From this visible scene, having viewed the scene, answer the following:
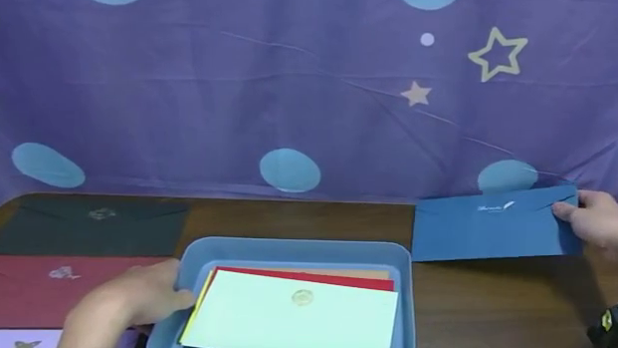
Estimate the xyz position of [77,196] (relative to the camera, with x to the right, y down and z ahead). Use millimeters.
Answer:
(-322, 41, 754)

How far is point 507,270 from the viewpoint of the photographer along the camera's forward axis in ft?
1.94

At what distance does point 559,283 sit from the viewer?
1.862 feet

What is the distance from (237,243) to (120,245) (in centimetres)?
17.2

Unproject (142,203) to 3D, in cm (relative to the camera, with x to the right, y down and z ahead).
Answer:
(-23.1, 5.0, 73.3)

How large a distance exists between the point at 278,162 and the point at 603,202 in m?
0.42

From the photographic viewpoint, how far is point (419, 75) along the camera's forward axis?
55.6 cm

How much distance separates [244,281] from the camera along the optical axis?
57.6cm

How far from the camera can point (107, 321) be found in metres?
0.42

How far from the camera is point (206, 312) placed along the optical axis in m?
0.55

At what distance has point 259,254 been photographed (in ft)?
1.96

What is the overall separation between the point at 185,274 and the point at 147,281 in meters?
0.10

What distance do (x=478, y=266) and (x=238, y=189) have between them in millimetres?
367

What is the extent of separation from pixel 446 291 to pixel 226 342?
272 millimetres

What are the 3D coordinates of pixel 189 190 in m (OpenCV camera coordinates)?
(-0.169, 0.030, 0.736)

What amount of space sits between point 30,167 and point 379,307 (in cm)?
50.7

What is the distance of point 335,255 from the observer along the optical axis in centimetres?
59.3

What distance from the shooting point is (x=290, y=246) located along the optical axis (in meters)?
0.60
